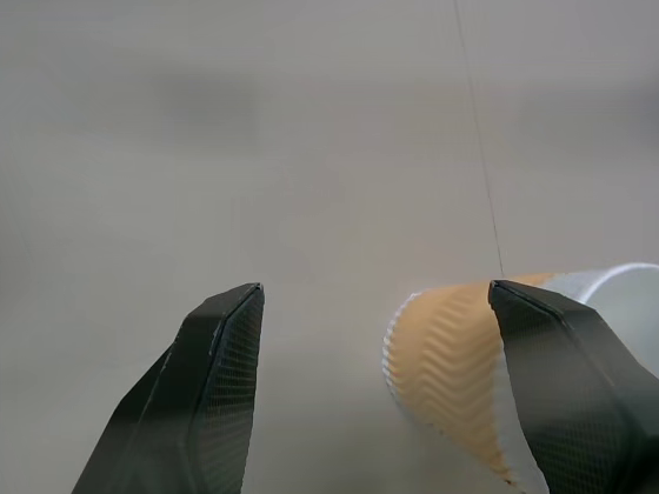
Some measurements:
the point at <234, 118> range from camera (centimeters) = 17.3
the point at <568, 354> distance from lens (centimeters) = 7.0
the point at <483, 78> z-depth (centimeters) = 22.7
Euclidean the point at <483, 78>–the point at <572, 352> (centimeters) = 19.0
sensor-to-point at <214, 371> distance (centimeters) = 6.7
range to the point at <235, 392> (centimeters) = 7.6
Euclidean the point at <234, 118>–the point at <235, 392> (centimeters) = 12.2
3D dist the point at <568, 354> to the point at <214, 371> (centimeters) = 5.4
